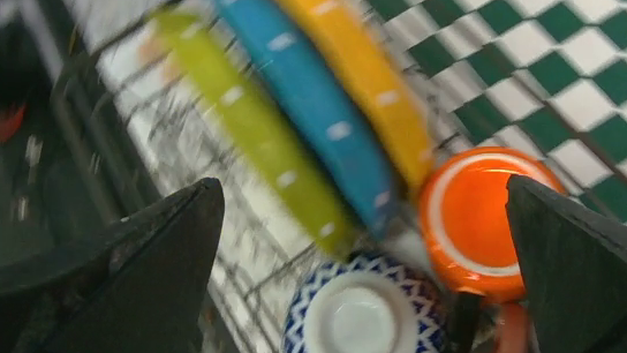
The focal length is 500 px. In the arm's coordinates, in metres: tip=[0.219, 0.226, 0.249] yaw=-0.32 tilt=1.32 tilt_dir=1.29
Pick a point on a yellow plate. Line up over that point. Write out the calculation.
Yellow plate: at (251, 119)
Where the gripper would land: (411, 277)
Offset right in the picture ≈ -0.064 m
Offset up in the picture ≈ 0.056 m
Picture right, in the arm's axes = (cos(yaw), sin(yaw)) = (cos(-0.32), sin(-0.32)) = (0.949, -0.315)
Picture up, in the arm's axes = (-sin(yaw), cos(yaw)) = (0.315, 0.949)
Move = offset right × picture right + offset up × picture up = -0.064 × (0.949, -0.315) + 0.056 × (0.315, 0.949) = (-0.043, 0.073) m
Goal = tip + move = (0.219, 0.226) + (-0.043, 0.073) = (0.176, 0.299) m
Distance to move = √((-0.043)² + 0.073²) = 0.085 m
Lined up to begin with (within 0.02 m)? 0.085 ≥ 0.02, so no
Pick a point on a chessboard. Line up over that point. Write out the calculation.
Chessboard: at (594, 2)
Where the gripper would land: (411, 277)
Offset right in the picture ≈ 0.169 m
Offset up in the picture ≈ 0.240 m
Picture right, in the arm's axes = (cos(yaw), sin(yaw)) = (cos(-0.32), sin(-0.32)) = (0.949, -0.315)
Picture up, in the arm's axes = (-sin(yaw), cos(yaw)) = (0.315, 0.949)
Move = offset right × picture right + offset up × picture up = 0.169 × (0.949, -0.315) + 0.240 × (0.315, 0.949) = (0.236, 0.175) m
Goal = tip + move = (0.219, 0.226) + (0.236, 0.175) = (0.455, 0.401) m
Distance to move = √(0.236² + 0.175²) = 0.294 m
Lined up to begin with (within 0.02 m)? 0.294 ≥ 0.02, so no
